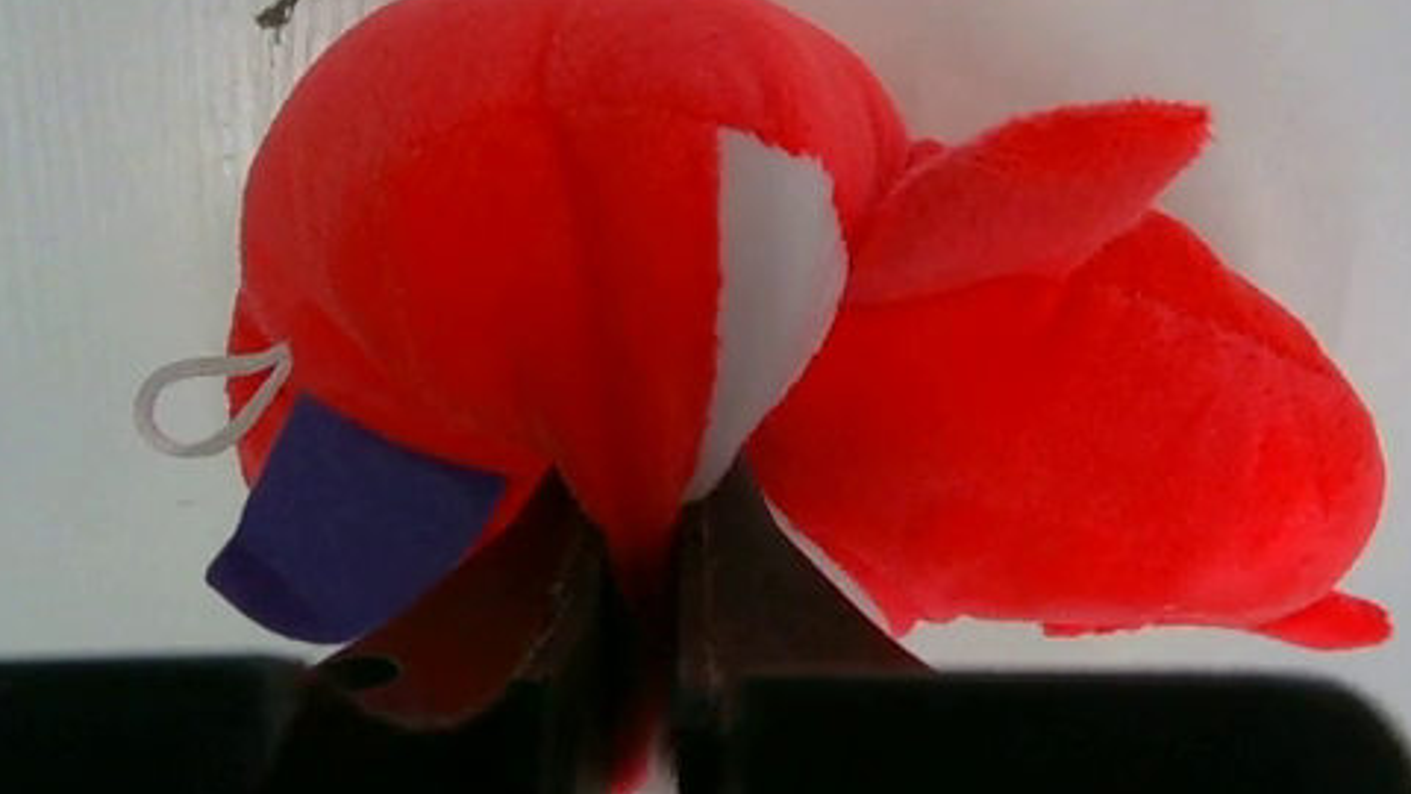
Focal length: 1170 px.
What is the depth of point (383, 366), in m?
0.14
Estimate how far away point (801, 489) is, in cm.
14.5
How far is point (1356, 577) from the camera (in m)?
0.24
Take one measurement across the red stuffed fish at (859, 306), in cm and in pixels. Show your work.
Real span ≈ 14.1 cm
Endpoints: (240, 302), (1280, 309)
Span in pixels = √((1280 - 240)² + (309 - 302)²) = 1040 px
